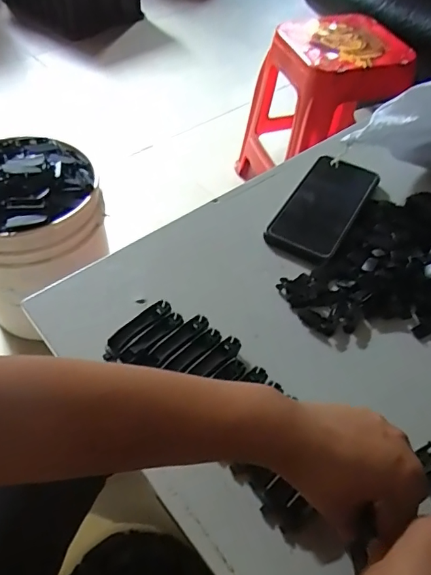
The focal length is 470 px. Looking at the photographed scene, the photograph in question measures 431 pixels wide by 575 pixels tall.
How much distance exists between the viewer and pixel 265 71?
1.243 metres

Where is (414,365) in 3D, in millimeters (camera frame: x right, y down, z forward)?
(182, 72, 429)

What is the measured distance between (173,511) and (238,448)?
11.0 centimetres

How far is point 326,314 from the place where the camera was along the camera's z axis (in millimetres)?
450

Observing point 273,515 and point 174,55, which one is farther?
point 174,55

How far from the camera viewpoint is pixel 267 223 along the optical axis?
0.518 m

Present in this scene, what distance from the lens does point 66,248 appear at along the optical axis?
88.8 cm

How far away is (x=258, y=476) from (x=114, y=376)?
16.5cm

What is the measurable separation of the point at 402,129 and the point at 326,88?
2.000 ft

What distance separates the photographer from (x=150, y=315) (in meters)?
0.435

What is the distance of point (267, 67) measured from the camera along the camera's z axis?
122.4 centimetres

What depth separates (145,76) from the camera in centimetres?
217.9

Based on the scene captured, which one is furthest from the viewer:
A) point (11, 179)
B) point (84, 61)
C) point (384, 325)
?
point (84, 61)

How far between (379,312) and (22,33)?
2383mm

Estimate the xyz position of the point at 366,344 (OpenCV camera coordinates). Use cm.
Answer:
(14.2, 5.4, 44.0)

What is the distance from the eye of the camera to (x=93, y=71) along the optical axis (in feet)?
7.014

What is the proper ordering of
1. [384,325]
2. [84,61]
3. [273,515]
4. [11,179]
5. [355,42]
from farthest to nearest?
1. [84,61]
2. [355,42]
3. [11,179]
4. [384,325]
5. [273,515]

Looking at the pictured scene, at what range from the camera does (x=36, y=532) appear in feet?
1.593

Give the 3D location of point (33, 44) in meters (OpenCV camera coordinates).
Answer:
(-0.851, -1.134, 2.183)

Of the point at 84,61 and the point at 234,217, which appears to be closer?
the point at 234,217

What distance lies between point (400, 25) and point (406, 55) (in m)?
0.173

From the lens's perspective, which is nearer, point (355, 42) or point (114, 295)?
point (114, 295)

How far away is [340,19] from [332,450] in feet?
3.989
